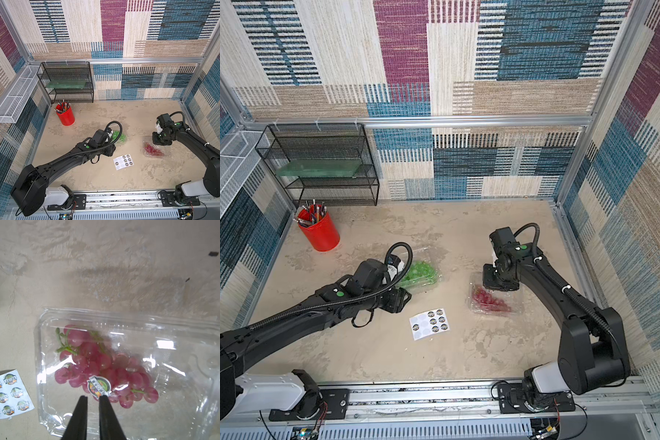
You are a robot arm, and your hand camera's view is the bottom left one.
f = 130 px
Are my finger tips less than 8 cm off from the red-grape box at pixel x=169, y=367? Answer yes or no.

No

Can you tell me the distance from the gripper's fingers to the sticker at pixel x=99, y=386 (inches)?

2.4 in

